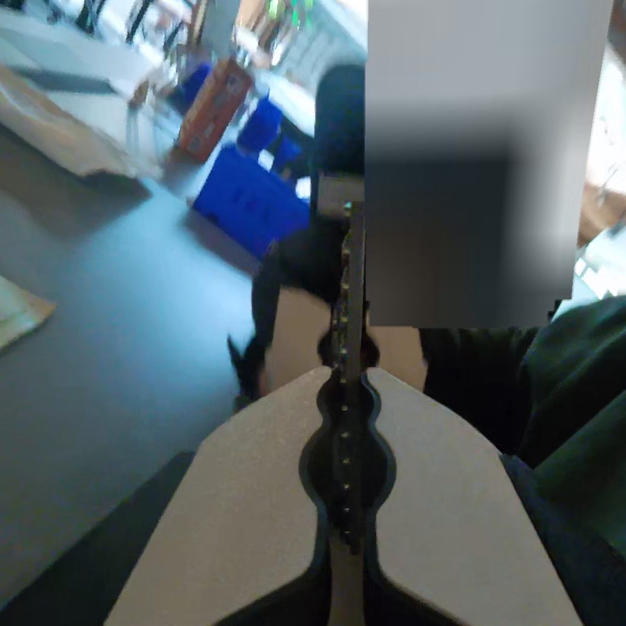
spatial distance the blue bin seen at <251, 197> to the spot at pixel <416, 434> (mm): 662
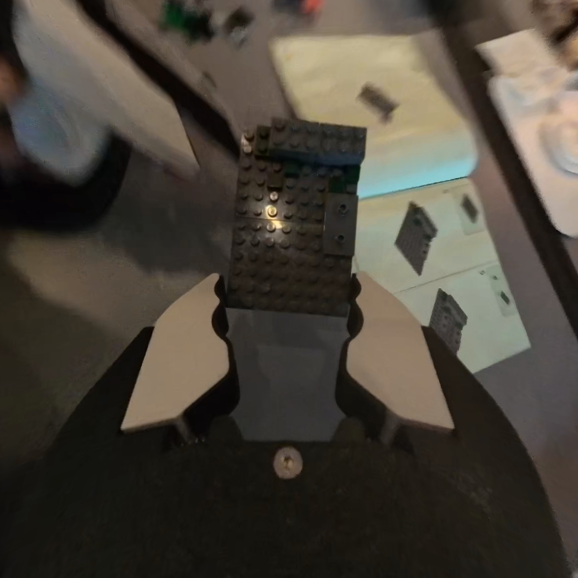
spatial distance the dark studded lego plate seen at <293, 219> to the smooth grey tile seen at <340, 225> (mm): 25
